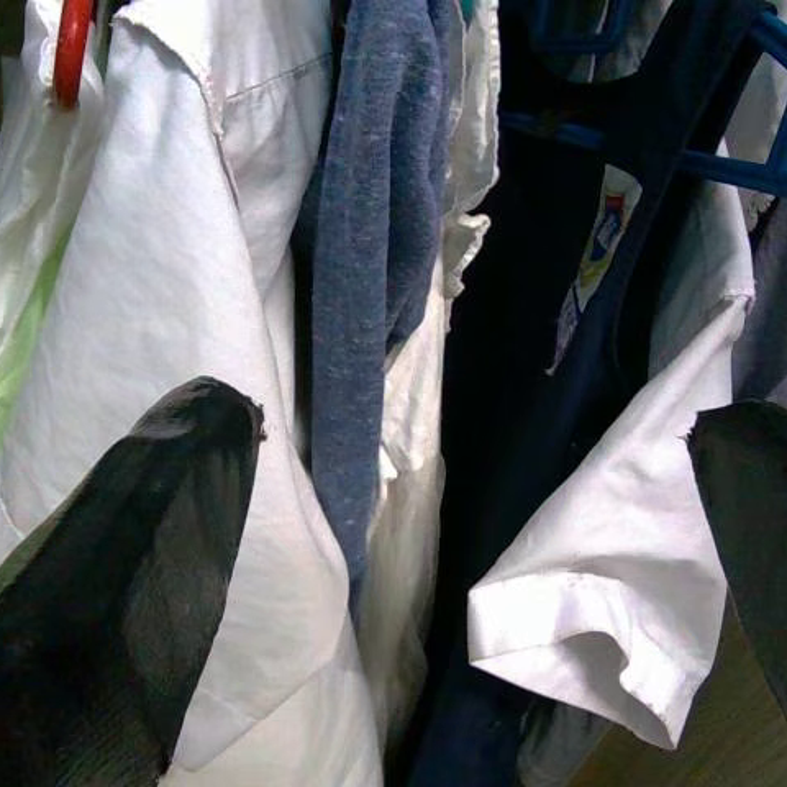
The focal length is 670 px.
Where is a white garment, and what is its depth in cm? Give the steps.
Pixel: (595, 614)
Edges: (559, 699), (750, 269)
Span in pixels = sqrt((750 - 559)^2 + (699 - 269)^2) = 471 px
Physical span ≈ 19.8 cm
Distance = focal length * physical span / span in pixels = 670 * 19.8 / 471 = 28.2 cm
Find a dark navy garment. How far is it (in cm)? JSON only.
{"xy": [468, 714], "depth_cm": 39.1}
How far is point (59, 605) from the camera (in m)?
0.057
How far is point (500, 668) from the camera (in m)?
0.274
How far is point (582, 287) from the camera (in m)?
0.312
